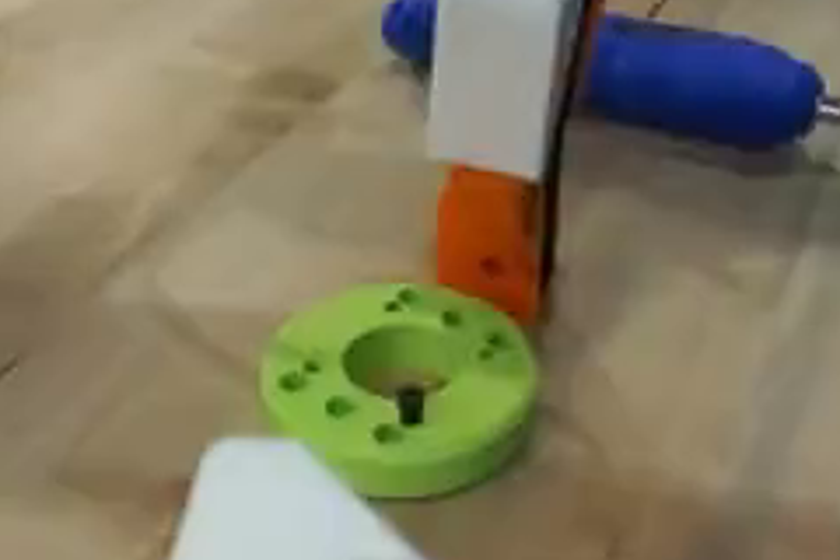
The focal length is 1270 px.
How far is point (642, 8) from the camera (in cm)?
68.9
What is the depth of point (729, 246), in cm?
50.8
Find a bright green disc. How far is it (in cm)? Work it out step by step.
Position in the image: (397, 362)
Opposite edges: (260, 392), (537, 392)
Size in pixels = 537 − 260 = 277 px
True size ≈ 8.6 cm
Depth = focal length × true size / size in pixels = 1270 × 8.6 / 277 = 39.4 cm
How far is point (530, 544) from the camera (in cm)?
37.6
